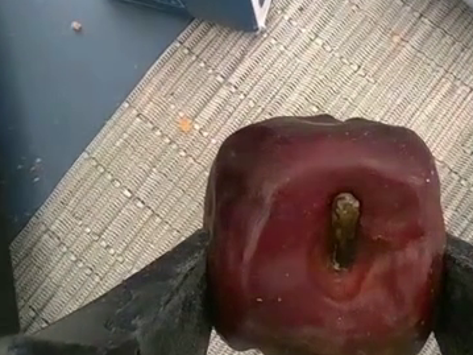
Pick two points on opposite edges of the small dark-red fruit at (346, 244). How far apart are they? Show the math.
Actual size ≈ 4.8 cm
Endpoints: (210, 244), (444, 244)
Size in the image = 444 - 210 = 234 px
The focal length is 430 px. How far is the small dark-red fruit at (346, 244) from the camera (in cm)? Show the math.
Depth = focal length * actual size / size in the image = 430 * 4.8 / 234 = 8.8 cm
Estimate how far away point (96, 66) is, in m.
0.166
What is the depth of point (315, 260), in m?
0.087
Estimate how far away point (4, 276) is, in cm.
15.0
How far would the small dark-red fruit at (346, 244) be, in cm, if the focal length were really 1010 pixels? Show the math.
Depth = focal length * actual size / size in the image = 1010 * 4.8 / 234 = 20.7 cm
